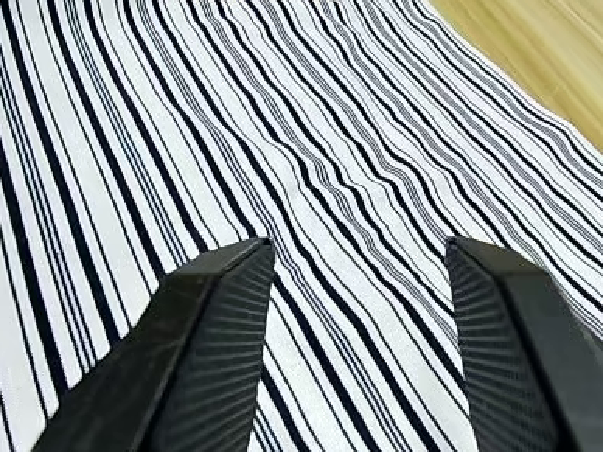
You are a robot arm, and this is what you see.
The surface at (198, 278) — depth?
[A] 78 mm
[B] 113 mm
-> A
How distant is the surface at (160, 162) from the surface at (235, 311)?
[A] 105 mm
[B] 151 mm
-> B
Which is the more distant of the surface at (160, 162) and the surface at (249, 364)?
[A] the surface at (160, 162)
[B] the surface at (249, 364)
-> A
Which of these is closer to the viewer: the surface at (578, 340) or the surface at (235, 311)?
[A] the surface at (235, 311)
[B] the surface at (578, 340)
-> B
